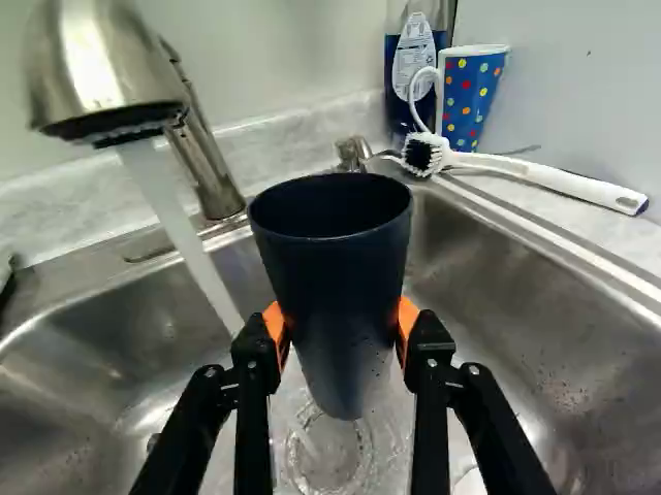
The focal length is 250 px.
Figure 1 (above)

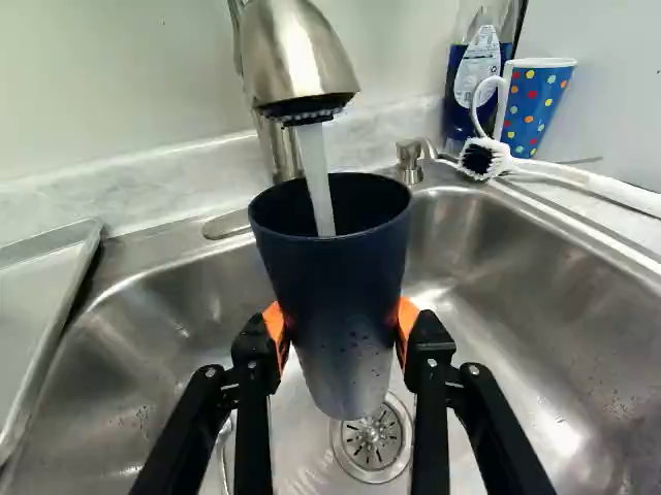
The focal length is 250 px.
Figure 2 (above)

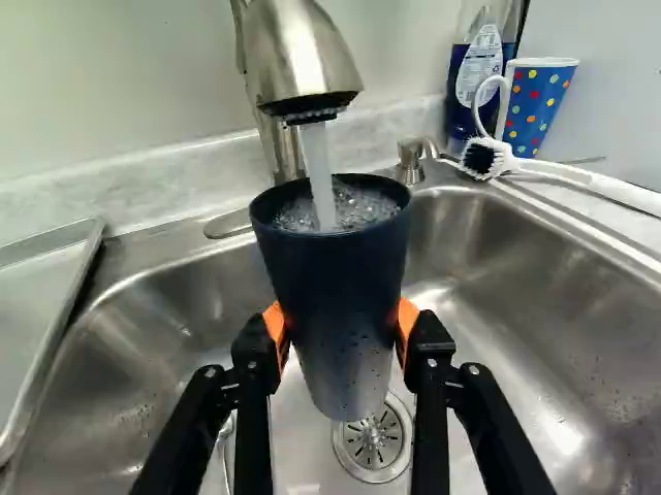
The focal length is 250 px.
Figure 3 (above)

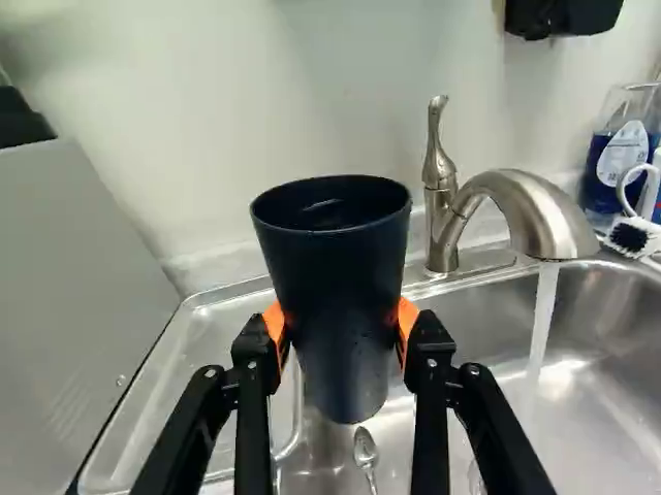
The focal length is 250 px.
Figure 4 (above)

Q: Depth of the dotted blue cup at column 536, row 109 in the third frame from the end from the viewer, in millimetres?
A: About 340 millimetres.
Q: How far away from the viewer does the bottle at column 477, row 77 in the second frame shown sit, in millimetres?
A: About 377 millimetres.
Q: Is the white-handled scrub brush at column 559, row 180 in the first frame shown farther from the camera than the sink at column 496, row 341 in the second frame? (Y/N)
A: N.
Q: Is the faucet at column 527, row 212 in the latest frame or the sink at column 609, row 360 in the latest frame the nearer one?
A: The faucet.
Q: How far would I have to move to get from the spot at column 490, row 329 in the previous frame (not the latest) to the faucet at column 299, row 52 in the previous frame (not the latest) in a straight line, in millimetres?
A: About 439 millimetres.
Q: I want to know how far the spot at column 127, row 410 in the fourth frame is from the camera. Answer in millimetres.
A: About 304 millimetres.
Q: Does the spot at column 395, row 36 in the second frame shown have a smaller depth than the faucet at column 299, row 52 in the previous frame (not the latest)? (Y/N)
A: N.
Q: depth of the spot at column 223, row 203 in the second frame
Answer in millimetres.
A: About 396 millimetres.
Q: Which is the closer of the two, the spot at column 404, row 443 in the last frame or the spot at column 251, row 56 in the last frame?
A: The spot at column 251, row 56 in the last frame.
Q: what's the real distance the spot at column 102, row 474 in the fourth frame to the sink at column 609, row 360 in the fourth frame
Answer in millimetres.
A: About 729 millimetres.
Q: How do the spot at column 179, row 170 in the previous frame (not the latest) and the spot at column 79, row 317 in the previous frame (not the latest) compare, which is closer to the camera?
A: The spot at column 79, row 317 in the previous frame (not the latest).
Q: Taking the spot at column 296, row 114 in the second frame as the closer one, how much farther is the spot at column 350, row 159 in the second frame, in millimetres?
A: About 335 millimetres.
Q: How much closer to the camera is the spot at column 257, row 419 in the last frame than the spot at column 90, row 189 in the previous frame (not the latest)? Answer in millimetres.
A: 229 millimetres.
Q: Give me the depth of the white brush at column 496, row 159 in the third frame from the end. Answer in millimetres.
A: About 350 millimetres.
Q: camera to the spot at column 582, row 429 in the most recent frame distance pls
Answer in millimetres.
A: About 360 millimetres.
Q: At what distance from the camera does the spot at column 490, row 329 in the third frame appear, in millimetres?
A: About 394 millimetres.
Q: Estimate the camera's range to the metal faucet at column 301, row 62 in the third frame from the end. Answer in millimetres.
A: About 96 millimetres.
